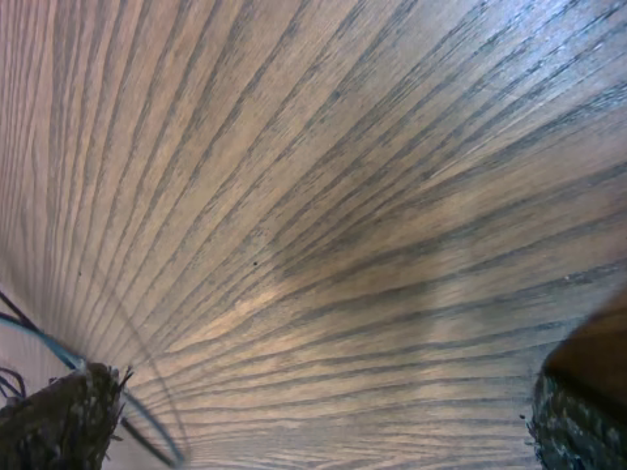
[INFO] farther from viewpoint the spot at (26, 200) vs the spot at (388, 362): the spot at (26, 200)
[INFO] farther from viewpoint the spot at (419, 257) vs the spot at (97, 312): the spot at (97, 312)
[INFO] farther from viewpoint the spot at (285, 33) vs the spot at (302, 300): the spot at (302, 300)
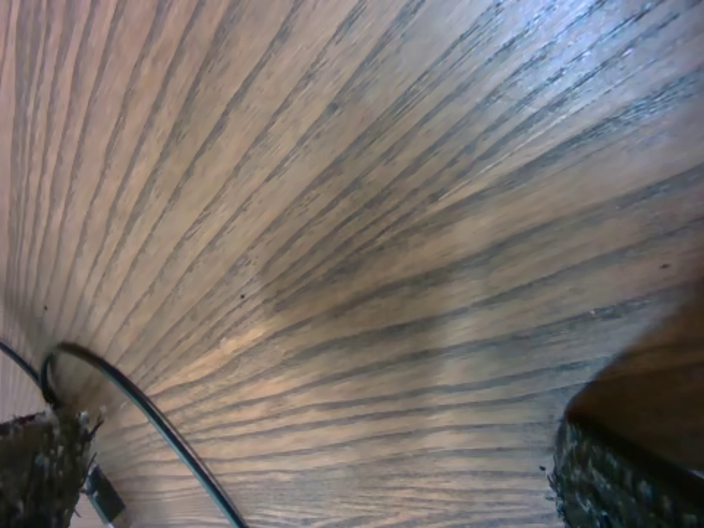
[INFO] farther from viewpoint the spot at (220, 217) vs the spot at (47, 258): the spot at (47, 258)
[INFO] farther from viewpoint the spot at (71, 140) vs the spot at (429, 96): the spot at (71, 140)
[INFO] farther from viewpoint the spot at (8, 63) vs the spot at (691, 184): the spot at (8, 63)
